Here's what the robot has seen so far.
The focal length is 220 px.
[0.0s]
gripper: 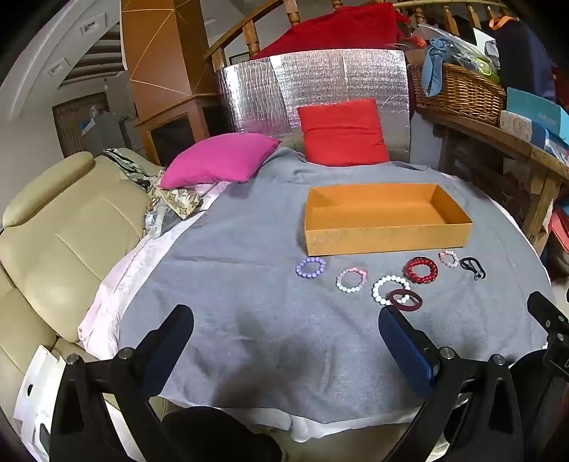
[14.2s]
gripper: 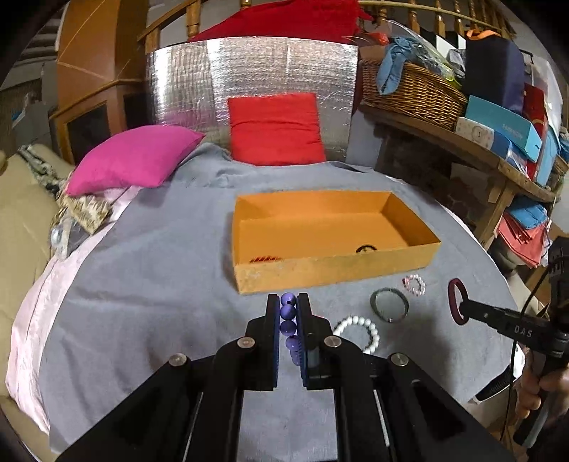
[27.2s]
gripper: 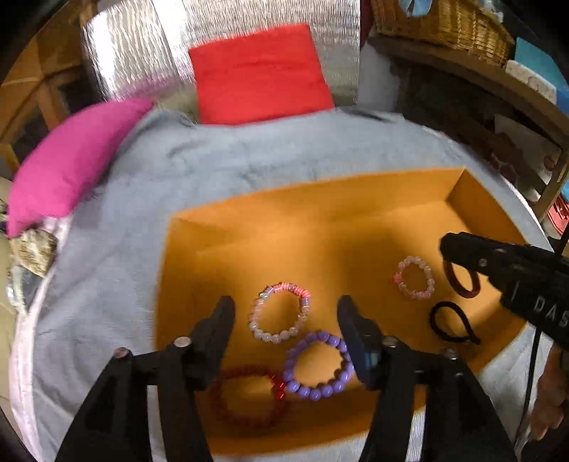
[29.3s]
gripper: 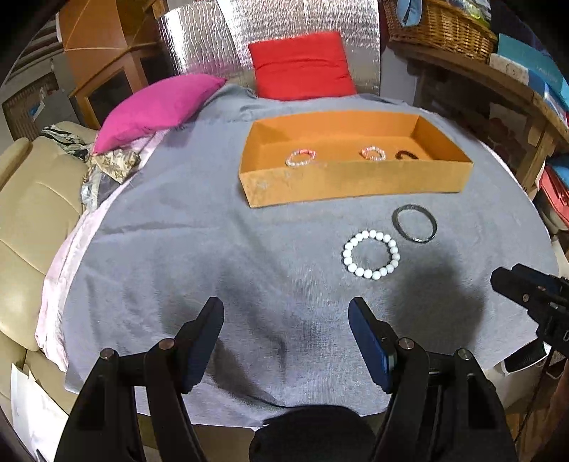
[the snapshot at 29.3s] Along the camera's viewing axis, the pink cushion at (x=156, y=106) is 412 mm out.
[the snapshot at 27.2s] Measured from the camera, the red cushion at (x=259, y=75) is 494 mm away.
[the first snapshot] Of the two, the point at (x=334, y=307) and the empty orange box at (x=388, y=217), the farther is the empty orange box at (x=388, y=217).
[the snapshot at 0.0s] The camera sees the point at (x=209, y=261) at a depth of 481 mm.
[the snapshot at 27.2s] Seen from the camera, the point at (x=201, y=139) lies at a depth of 396 mm.
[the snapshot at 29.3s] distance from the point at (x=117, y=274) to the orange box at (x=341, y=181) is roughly 373 mm
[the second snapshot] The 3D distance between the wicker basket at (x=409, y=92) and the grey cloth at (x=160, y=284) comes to 930 mm.
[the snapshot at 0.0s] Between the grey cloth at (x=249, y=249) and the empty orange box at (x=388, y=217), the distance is 344 mm.
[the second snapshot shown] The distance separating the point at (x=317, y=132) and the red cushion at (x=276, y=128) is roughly 188 mm.
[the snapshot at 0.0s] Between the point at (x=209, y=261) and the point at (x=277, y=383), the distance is 317 mm.
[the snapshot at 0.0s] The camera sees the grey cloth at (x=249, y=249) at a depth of 493 mm.
